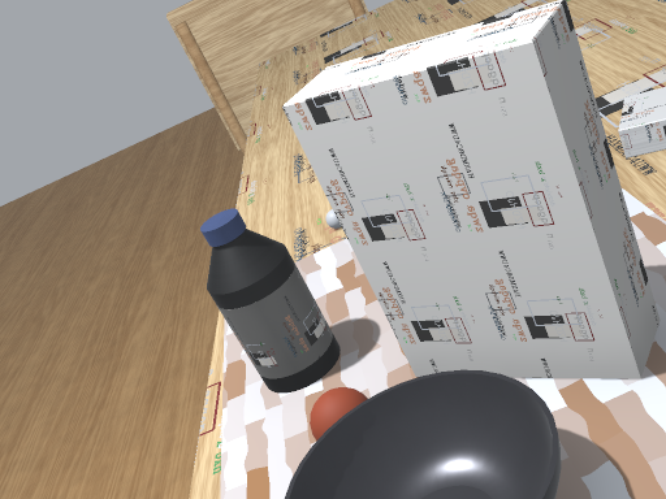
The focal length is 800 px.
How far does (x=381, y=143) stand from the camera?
0.450 m

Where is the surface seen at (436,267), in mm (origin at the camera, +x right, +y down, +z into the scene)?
(63, 11, 484)

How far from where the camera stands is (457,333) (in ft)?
1.670

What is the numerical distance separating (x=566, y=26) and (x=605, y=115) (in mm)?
418

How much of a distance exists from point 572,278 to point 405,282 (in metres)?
0.110

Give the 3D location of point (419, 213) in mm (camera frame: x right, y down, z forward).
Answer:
(50, -21, 467)

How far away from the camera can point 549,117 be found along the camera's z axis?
0.390m

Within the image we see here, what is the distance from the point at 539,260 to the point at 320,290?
12.51 inches

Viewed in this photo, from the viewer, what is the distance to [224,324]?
2.494 ft

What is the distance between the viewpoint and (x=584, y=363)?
471mm

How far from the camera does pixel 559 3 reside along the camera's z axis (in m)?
0.405

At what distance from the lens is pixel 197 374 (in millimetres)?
2197

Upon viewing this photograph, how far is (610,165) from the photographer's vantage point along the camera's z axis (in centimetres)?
44.3

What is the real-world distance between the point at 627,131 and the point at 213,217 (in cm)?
36.1

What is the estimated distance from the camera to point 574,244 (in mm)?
426

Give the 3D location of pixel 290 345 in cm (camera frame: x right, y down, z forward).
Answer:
(-3.1, 7.0, 59.0)
